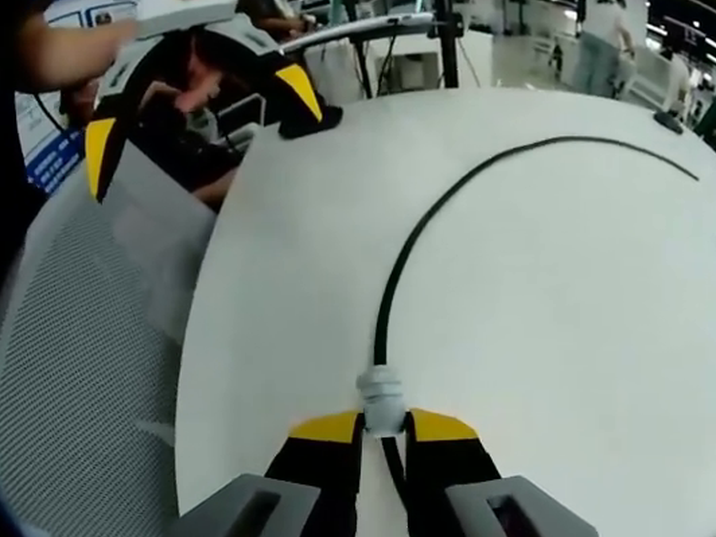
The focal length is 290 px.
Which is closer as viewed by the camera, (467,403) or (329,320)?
(467,403)

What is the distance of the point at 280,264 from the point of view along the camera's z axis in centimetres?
22.3

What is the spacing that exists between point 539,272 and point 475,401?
102 mm

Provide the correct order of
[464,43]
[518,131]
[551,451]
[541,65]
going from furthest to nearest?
[541,65] → [464,43] → [518,131] → [551,451]

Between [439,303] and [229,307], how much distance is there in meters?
0.156

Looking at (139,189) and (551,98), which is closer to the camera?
(139,189)

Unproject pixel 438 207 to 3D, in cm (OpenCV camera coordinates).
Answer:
(6.5, -5.0, 22.3)

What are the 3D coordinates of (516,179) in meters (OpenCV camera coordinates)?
(0.151, -0.087, 0.236)

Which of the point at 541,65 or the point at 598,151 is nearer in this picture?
the point at 598,151

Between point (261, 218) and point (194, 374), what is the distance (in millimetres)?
160

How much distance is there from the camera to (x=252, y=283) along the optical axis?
21.7 centimetres

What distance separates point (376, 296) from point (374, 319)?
1.7cm

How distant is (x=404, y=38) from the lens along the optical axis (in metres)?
1.299

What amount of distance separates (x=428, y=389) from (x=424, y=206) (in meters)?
0.150

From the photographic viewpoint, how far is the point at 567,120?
1.025 ft

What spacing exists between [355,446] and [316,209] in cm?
21.6

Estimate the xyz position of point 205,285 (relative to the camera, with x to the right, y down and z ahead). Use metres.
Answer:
(-0.136, 0.015, 0.227)

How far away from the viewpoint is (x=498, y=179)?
0.240 metres

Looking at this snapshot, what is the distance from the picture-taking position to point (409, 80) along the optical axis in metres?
1.996

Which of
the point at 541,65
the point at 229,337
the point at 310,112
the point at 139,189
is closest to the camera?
the point at 310,112

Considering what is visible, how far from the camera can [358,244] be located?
8.62 inches

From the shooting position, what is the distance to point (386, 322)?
17.1 cm

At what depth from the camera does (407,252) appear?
0.199m
